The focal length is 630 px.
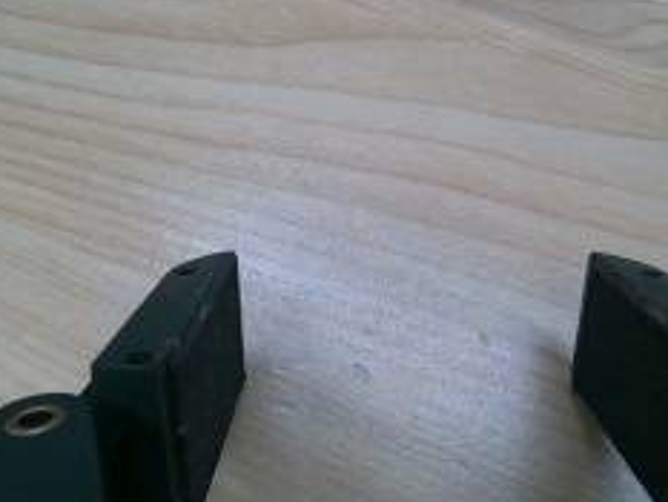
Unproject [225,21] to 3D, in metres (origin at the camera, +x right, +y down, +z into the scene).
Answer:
(-0.026, -0.055, 0.154)

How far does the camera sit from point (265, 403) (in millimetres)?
104

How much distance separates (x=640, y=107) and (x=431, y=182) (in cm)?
5.2

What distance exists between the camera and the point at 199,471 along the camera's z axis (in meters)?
0.07

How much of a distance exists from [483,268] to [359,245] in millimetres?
24

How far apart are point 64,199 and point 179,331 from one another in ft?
0.23

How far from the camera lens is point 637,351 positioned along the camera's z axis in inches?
2.95

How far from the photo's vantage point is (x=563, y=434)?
9.9cm

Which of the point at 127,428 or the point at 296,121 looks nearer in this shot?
the point at 127,428

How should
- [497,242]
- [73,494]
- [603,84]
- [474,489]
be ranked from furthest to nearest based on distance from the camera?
[603,84] > [497,242] > [474,489] > [73,494]

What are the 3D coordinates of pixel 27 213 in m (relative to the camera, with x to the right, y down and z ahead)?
(-0.061, -0.007, 0.126)

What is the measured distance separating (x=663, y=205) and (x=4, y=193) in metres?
0.13

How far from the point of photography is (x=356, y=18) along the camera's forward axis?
0.15 meters

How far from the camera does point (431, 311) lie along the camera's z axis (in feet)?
0.36

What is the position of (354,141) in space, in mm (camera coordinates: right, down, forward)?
(4, -23, 133)

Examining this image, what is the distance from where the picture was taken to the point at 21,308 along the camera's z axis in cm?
11.5

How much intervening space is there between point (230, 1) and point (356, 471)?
11.8cm

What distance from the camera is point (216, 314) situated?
82 millimetres

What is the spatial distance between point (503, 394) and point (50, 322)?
0.08 meters

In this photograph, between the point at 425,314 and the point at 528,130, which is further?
the point at 528,130

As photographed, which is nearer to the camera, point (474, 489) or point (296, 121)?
point (474, 489)

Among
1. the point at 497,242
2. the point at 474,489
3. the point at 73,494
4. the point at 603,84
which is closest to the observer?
the point at 73,494

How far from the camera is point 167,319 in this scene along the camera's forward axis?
0.07 m
